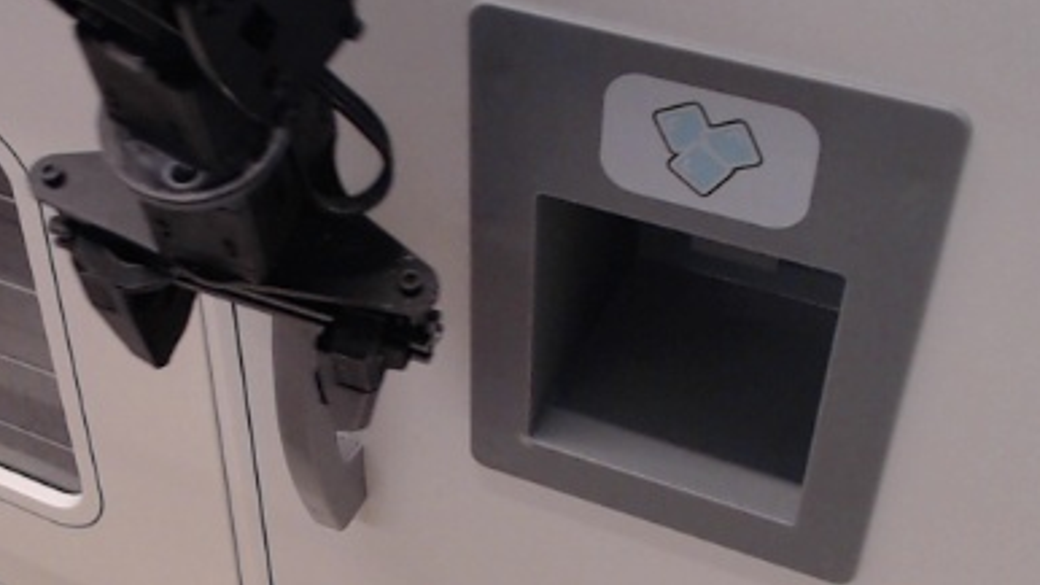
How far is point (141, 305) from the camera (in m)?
0.415
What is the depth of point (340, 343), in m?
0.382
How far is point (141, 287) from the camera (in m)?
0.411
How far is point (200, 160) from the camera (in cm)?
32.5
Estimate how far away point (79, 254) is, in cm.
39.8
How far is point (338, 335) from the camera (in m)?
0.383
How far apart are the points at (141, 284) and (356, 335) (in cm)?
6.3
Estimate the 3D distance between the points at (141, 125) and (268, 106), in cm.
2.9
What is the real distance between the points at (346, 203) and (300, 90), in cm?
5.8
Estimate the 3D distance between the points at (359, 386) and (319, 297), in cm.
3.1
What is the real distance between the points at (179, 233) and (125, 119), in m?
0.039
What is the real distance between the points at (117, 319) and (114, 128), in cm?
8.8
